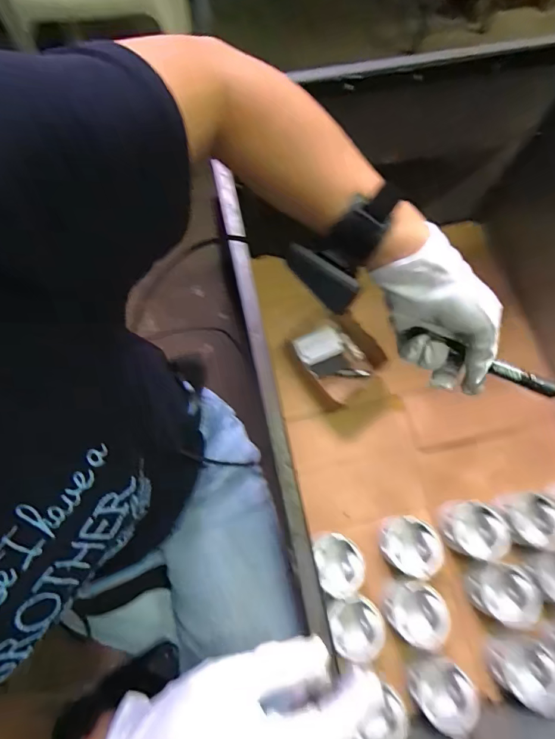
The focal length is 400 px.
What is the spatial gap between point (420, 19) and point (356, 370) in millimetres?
1691

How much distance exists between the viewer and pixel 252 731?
0.802 feet

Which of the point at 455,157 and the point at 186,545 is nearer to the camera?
the point at 186,545

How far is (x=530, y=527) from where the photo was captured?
2.627 ft

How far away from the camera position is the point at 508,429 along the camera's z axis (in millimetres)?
924

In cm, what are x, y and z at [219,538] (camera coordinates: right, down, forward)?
(-6.8, 19.8, 47.5)

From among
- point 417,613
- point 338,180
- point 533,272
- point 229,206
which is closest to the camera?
point 338,180

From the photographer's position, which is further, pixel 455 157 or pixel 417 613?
pixel 455 157

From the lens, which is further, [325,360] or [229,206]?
[325,360]

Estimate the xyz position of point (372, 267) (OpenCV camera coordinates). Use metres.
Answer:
(0.074, -0.080, 0.316)

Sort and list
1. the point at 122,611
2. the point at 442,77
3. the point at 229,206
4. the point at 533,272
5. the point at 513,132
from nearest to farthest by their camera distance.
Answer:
1. the point at 122,611
2. the point at 229,206
3. the point at 442,77
4. the point at 513,132
5. the point at 533,272

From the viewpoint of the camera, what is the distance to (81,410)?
38.4cm

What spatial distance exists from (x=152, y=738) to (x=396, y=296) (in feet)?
1.12

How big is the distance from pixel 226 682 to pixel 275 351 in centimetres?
71.8

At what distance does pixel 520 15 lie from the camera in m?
1.65

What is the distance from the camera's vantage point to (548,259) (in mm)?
1032

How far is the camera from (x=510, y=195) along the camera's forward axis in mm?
1006

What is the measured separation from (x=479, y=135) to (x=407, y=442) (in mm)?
688

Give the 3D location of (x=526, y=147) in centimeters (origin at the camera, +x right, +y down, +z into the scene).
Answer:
(55.8, -49.8, 90.6)

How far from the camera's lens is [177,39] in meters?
0.27

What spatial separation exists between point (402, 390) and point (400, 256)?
693 millimetres

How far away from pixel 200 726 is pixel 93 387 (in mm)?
268

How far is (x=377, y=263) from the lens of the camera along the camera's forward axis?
31.1 centimetres
